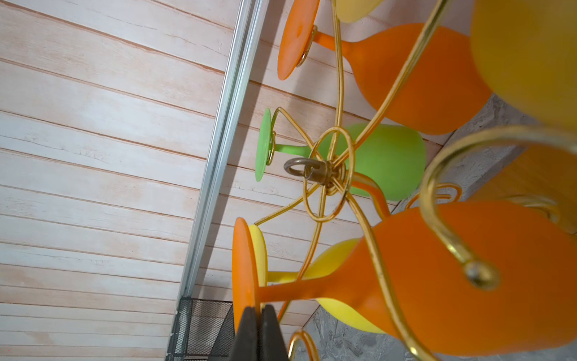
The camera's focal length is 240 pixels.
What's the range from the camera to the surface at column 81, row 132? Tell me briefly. 34.0 cm, roughly.
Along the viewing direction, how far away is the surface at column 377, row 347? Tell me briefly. Depth: 49.7 cm.
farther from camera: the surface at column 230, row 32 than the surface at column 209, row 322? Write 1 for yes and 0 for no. 0
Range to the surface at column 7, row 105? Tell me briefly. Roughly 29.6 cm from the viewpoint.
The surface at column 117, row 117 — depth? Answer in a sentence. It's roughly 34.0 cm from the lens.
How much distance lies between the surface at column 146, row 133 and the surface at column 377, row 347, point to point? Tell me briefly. 56.4 cm
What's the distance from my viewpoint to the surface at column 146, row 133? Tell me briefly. 36.2 cm, roughly.
